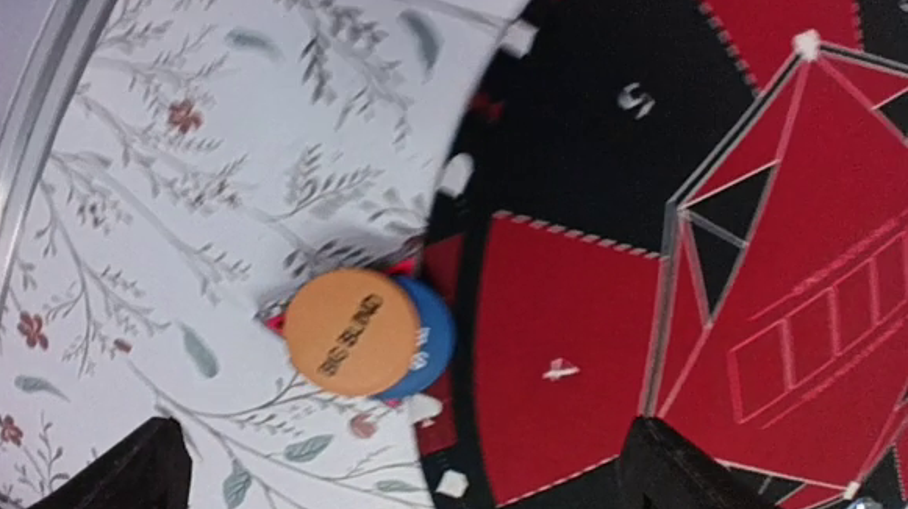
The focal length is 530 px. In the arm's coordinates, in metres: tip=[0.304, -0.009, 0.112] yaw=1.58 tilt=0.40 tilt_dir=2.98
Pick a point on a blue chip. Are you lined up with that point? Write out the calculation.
Blue chip: pixel (436, 339)
Where the gripper would land: (387, 319)
Error right in the picture ≈ 0.018 m
Error up in the picture ≈ -0.010 m
Picture right, in the arm's axes = (cos(yaw), sin(yaw)) = (cos(1.58), sin(1.58)) = (-0.009, 1.000)
Picture up, in the arm's axes = (-sin(yaw), cos(yaw)) = (-1.000, -0.009)
Move = error right × picture right + error up × picture up = 0.018 × (-0.009, 1.000) + (-0.010) × (-1.000, -0.009) = (0.010, 0.018) m
Goal = tip + move = (0.304, -0.009) + (0.010, 0.018) = (0.314, 0.009) m
Length of the move = √(0.010² + 0.018²) = 0.021 m
Lined up (within 0.02 m)? 0.021 ≥ 0.02, so no
